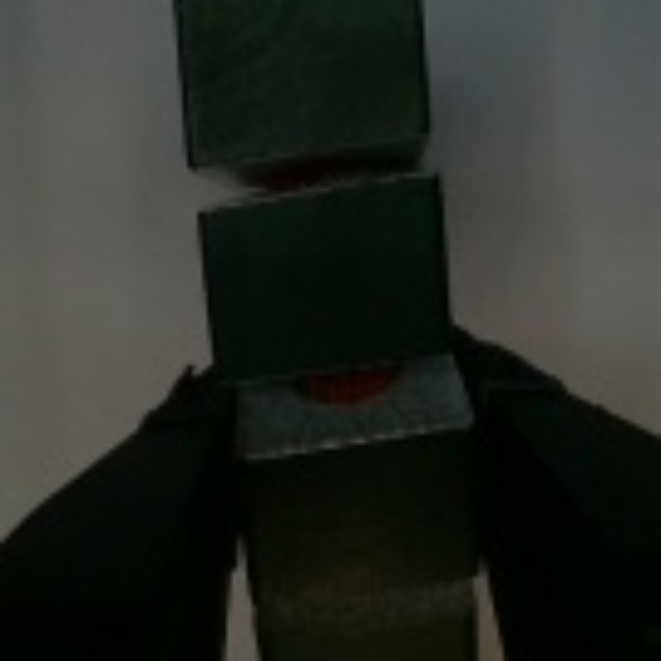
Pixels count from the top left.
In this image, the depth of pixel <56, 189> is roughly 18 centimetres.
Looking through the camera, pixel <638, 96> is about 17 centimetres away.
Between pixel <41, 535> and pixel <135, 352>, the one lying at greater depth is pixel <135, 352>.
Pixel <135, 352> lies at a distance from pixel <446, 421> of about 10 centimetres.
